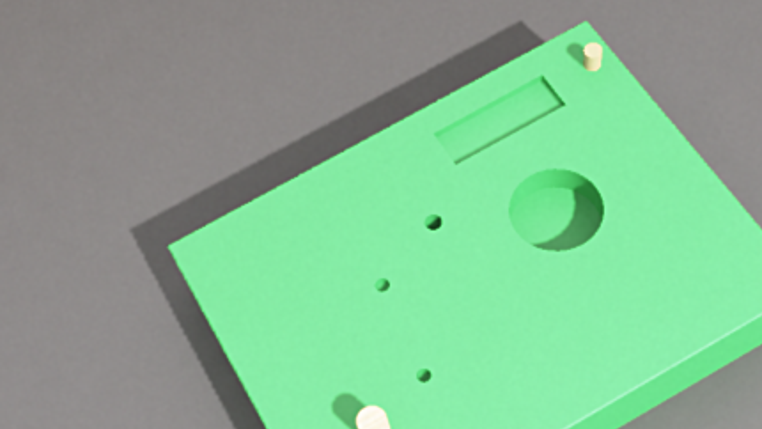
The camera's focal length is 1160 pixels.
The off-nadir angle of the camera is 30 degrees.
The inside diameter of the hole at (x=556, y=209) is 1 inch.
